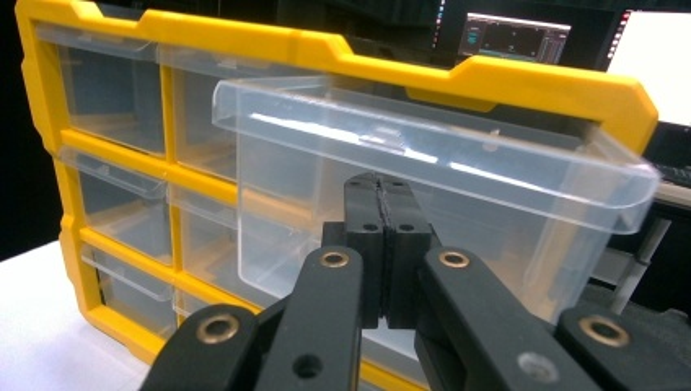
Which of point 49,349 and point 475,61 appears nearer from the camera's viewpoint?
point 475,61

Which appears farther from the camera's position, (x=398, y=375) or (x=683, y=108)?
(x=683, y=108)

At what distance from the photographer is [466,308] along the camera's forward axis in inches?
2.39

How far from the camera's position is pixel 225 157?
0.239 m

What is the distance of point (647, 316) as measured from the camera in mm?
1462

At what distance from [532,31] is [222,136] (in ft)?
5.263

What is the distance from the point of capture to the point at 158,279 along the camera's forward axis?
299mm

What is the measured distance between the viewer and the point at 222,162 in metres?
0.240

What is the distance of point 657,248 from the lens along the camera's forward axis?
1.366 m

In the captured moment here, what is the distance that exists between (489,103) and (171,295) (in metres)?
0.281

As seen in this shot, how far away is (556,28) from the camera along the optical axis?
138.9cm

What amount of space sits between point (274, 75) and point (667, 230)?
170.0 centimetres

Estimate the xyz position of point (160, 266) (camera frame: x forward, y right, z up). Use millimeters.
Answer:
(298, -156, -60)

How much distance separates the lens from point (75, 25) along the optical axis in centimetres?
23.7

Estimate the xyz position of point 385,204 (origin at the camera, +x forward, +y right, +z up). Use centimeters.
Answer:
(9.9, 1.1, -0.3)

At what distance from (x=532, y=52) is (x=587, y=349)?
67.37 inches

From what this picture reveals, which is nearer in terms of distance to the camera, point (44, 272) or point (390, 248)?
point (390, 248)
